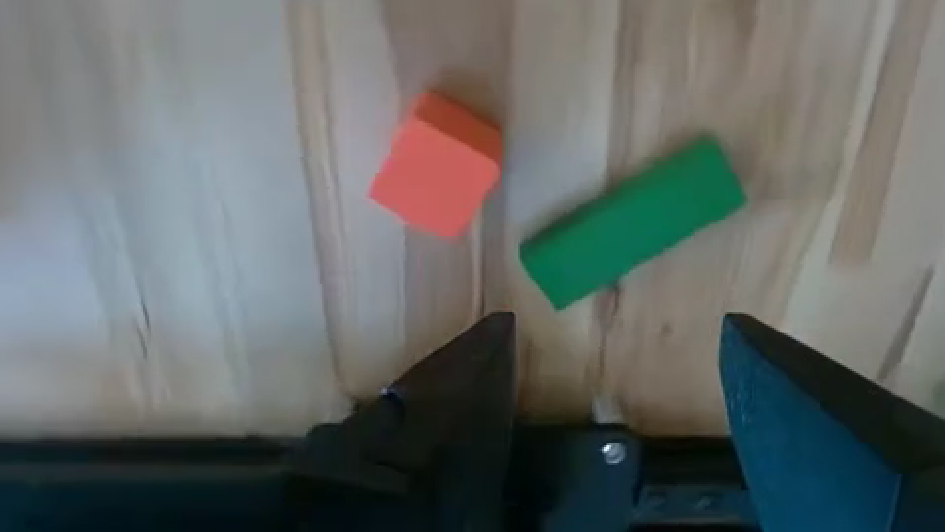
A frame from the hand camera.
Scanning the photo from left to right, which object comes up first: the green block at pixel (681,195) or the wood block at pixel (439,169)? The wood block
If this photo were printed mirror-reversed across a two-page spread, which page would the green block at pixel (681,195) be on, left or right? Left
